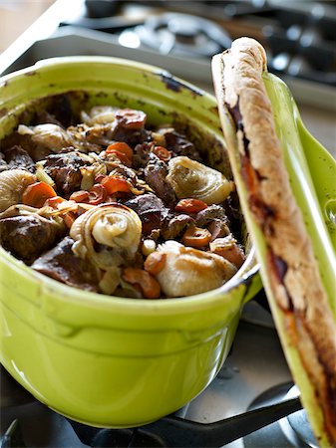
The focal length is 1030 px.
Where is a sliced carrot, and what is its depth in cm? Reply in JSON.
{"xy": [143, 282], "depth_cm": 72.9}
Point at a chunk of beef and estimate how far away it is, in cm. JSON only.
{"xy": [68, 267], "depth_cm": 72.4}
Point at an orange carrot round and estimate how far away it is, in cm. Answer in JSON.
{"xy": [38, 194], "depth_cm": 78.4}
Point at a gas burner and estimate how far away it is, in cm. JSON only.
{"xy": [180, 35], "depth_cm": 126.5}
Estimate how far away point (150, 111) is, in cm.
92.0
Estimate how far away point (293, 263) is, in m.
0.670
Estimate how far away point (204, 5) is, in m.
1.403
